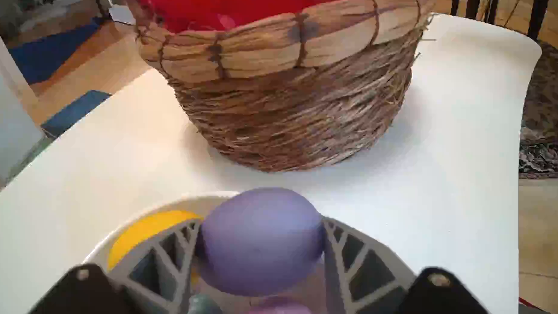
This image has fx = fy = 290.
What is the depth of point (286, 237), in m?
0.105
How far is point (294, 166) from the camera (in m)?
0.228
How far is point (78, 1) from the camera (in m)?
4.148
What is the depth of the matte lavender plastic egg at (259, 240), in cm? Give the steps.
Real size ≈ 4.1 cm
Edges: (249, 190), (270, 295)
Size in the image = √((270 - 249)² + (295 - 190)²) = 107 px
Depth = focal length · real size / size in the image = 290 · 4.1 / 107 = 11.1 cm
